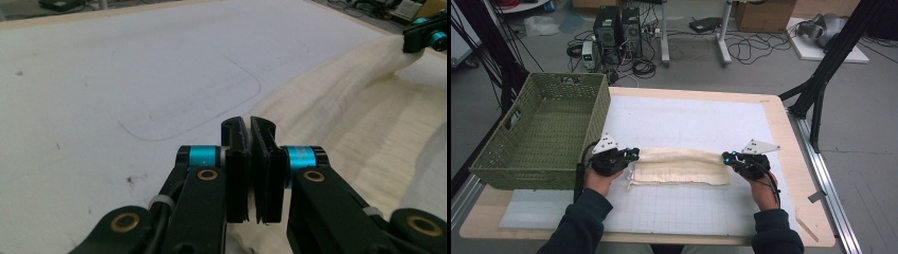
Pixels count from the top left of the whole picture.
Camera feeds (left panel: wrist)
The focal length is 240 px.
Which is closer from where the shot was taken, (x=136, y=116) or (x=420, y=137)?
(x=136, y=116)

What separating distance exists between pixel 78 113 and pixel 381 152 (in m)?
0.254

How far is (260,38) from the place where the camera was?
0.334 m

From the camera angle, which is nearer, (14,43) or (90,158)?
(90,158)

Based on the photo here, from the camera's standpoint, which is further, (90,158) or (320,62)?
(320,62)

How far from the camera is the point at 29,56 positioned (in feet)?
0.753

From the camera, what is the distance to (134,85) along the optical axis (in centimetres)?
22.1

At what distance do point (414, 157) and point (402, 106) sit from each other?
83mm

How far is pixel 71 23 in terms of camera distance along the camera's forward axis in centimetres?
29.0

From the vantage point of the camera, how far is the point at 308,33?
37.8cm

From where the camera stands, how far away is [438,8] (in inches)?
89.96

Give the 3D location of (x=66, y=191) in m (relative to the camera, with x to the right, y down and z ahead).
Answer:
(-0.094, 0.039, 0.140)

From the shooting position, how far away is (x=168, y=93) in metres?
0.219

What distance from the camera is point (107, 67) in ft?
0.769

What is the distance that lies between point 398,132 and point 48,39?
373 mm

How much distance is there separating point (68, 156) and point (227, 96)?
13.8 centimetres

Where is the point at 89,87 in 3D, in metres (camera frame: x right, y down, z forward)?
(-0.120, -0.035, 0.210)
